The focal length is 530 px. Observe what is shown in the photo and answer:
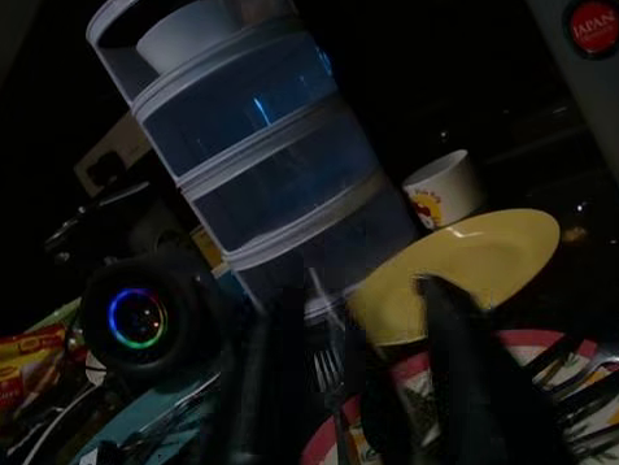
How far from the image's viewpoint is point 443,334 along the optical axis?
0.09m

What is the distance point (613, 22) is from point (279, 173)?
338 millimetres

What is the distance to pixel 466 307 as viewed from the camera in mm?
87

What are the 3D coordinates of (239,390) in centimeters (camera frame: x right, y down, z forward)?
(-1.0, 2.3, 7.6)

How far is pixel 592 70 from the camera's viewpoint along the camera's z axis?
1.246 feet

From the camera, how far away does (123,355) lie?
614 mm

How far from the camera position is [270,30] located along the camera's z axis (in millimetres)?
561

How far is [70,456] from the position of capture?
70.2 centimetres

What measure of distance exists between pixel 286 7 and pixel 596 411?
20.26 inches

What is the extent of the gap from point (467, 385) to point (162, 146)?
565 mm

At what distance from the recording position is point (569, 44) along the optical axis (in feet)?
1.25

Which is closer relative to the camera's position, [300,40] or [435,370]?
[435,370]

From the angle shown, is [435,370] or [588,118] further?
[588,118]

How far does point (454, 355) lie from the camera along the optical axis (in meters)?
0.08

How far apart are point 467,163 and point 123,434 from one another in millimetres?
489

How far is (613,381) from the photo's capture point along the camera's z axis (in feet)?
0.85

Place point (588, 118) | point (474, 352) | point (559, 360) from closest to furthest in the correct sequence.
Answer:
point (474, 352) < point (559, 360) < point (588, 118)

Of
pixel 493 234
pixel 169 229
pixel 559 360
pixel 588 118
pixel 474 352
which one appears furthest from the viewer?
pixel 169 229

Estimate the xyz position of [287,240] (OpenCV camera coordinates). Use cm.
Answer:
(-2.4, 0.8, 58.0)

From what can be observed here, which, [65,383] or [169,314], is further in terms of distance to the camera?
[65,383]

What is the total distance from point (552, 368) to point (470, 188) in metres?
0.29

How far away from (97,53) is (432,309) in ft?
1.94

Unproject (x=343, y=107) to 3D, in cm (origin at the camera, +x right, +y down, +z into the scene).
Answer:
(3.9, -14.5, 60.0)
